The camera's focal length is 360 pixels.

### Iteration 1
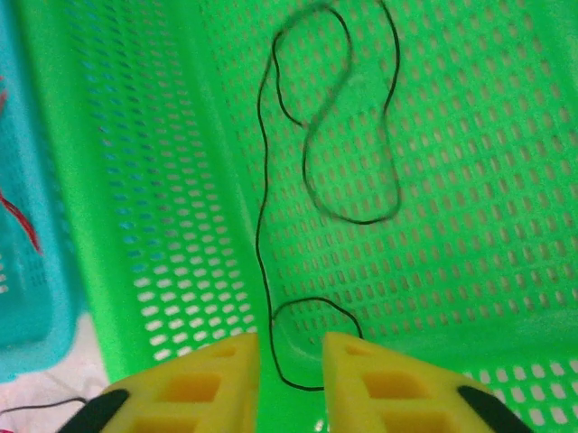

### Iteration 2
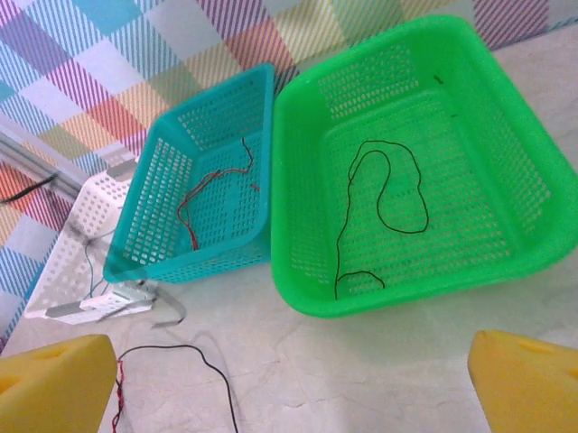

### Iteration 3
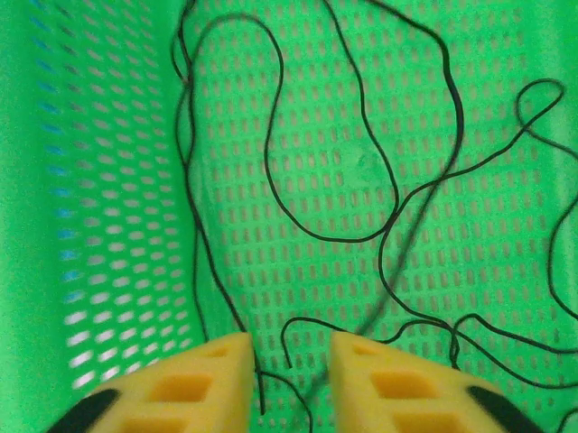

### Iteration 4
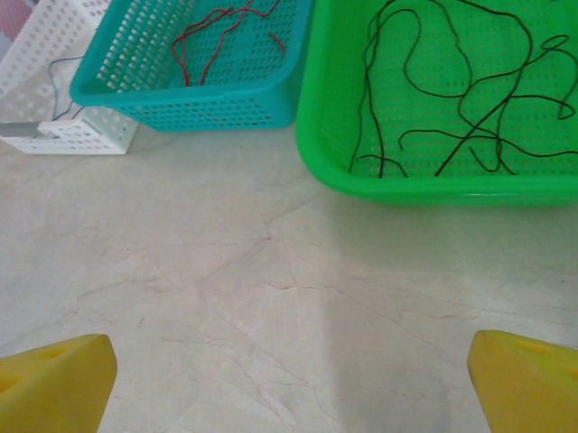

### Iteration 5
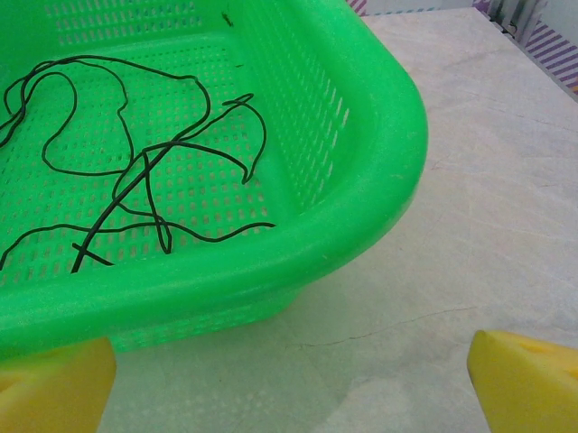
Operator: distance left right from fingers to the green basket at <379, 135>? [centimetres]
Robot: Right 2.6 cm
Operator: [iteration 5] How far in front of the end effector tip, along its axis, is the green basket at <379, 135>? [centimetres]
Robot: 3.5 cm
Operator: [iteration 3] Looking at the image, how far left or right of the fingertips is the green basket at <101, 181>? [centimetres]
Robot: Left 7.3 cm
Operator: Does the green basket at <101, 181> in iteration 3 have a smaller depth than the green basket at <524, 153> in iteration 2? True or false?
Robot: True
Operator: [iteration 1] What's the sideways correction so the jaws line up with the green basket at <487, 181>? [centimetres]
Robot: Right 9.9 cm
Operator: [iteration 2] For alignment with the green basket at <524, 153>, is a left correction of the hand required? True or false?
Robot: False
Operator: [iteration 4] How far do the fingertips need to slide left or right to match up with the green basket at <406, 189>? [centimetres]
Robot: Right 7.9 cm
